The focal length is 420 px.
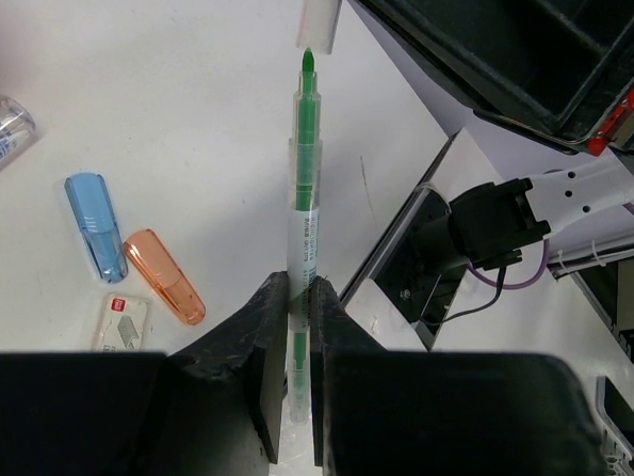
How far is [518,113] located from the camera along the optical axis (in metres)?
0.123

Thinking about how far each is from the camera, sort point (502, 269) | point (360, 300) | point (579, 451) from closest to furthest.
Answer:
point (579, 451)
point (360, 300)
point (502, 269)

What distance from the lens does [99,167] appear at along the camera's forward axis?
33.3 cm

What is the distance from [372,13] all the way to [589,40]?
0.061 metres

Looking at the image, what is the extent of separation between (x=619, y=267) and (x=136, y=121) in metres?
4.303

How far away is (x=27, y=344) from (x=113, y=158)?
0.154m

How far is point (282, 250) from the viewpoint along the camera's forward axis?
1.355 feet

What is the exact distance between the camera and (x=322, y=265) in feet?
1.435

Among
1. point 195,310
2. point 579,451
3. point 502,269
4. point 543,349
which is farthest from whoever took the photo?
point 543,349

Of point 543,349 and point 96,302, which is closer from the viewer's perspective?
point 96,302

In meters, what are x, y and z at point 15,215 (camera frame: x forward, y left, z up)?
(0.286, 0.209, 0.016)

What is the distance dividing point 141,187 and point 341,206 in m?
0.222

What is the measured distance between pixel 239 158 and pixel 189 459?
1.298 feet

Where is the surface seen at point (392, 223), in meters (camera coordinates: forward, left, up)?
(0.533, -0.096, 0.018)

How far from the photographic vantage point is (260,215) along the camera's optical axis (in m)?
0.411

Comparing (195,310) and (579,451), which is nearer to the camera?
(579,451)

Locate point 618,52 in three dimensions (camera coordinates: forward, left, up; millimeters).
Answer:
(114, -83, 51)

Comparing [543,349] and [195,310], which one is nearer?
[195,310]

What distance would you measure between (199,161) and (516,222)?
1.027ft

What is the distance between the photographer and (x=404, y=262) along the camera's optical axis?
49.9 centimetres

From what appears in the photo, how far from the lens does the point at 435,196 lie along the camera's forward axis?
58.1 cm

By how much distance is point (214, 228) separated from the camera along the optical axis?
1.233 feet

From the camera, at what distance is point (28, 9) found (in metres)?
0.341
